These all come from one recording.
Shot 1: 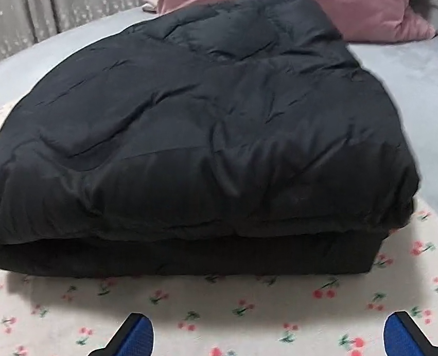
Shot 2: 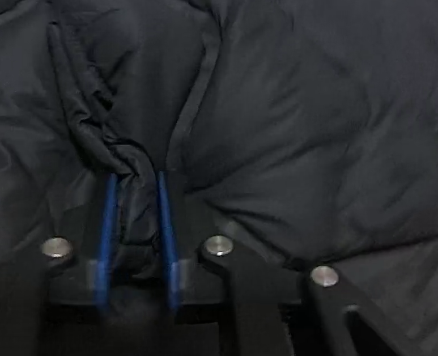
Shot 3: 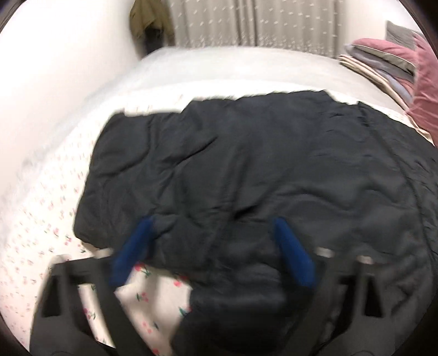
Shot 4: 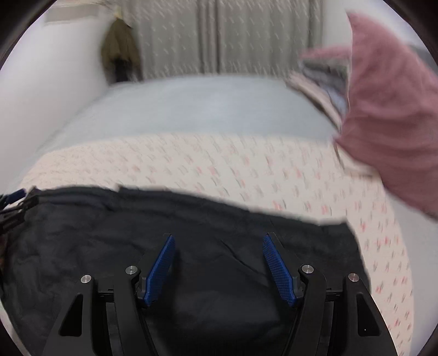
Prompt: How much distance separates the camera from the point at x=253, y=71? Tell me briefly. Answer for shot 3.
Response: Around 40.7 centimeters.

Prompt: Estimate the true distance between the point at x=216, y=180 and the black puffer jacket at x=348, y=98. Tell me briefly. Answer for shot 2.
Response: Looks like 8.2 centimeters.

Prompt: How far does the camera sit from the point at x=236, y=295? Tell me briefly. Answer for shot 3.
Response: Somewhere near 8.5 centimeters.

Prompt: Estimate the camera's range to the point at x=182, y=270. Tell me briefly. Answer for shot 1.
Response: Estimated at 20.3 centimeters.

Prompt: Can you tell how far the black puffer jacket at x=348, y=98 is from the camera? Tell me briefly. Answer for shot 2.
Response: Depth: 16.5 centimeters.

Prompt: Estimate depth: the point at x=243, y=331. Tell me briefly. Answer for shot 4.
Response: Estimated at 10.8 centimeters.

